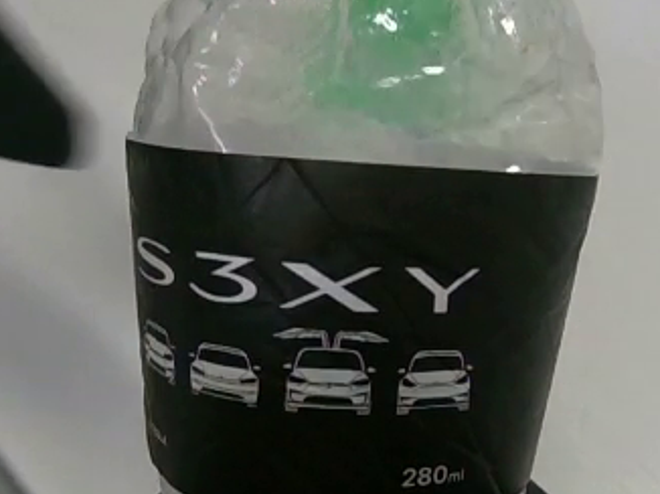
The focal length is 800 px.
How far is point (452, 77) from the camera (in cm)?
9.2
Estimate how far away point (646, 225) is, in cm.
32.3
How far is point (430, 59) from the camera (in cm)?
9.1
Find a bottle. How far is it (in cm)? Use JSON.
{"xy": [363, 15], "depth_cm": 9.0}
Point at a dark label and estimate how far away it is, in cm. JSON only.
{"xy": [355, 320], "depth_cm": 8.9}
